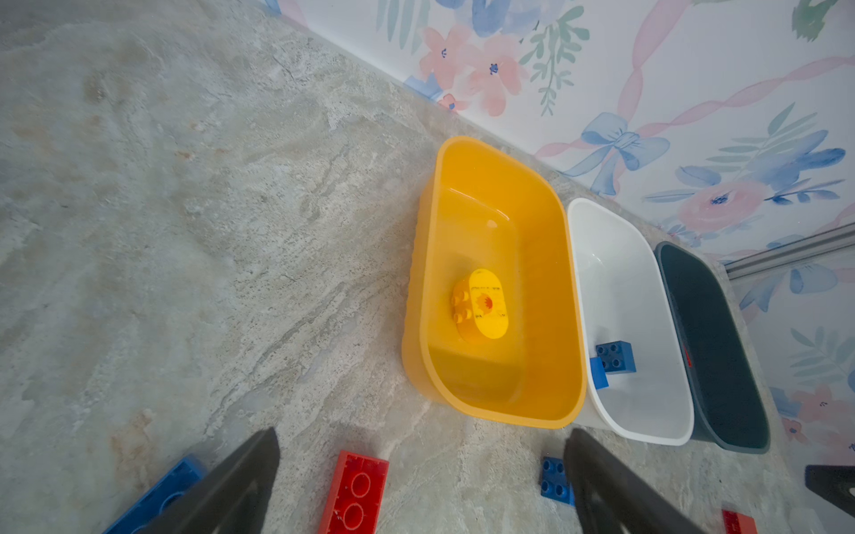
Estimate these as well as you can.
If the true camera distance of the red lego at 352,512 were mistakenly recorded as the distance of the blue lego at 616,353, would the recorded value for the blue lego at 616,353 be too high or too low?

Too low

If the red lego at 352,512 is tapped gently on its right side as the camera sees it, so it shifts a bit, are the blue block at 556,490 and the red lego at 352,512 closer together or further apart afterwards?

Further apart

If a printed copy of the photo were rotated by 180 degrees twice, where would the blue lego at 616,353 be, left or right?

Right

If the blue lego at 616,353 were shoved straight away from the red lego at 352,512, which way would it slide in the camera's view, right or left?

Right

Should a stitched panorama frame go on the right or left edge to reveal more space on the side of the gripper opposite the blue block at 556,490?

Left

